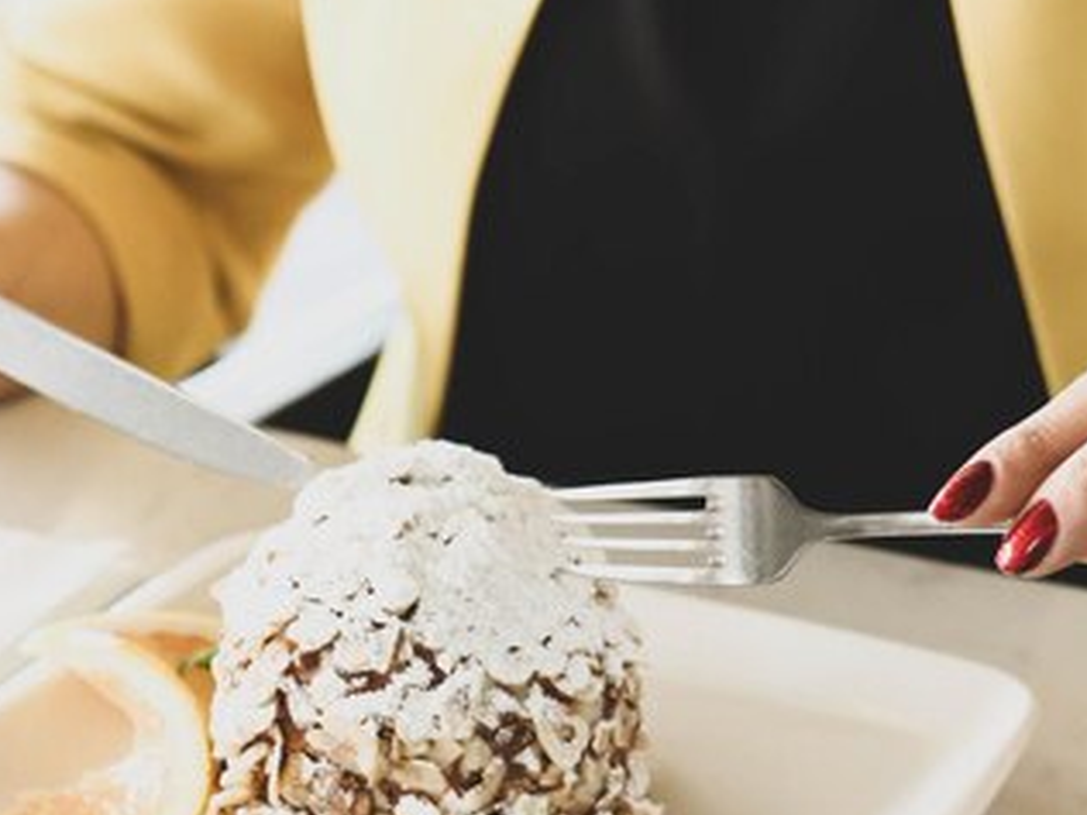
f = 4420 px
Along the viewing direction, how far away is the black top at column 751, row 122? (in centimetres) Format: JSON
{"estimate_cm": 117.0}
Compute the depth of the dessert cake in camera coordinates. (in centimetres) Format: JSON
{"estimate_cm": 90.1}
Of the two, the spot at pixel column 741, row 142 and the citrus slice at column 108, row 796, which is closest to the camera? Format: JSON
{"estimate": "citrus slice at column 108, row 796"}
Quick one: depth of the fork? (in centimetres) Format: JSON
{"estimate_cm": 96.5}
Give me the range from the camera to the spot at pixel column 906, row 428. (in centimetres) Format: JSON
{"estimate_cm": 120.1}
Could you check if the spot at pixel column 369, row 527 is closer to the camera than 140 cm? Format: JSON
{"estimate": true}
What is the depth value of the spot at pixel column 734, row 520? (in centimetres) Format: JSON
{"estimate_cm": 96.4}
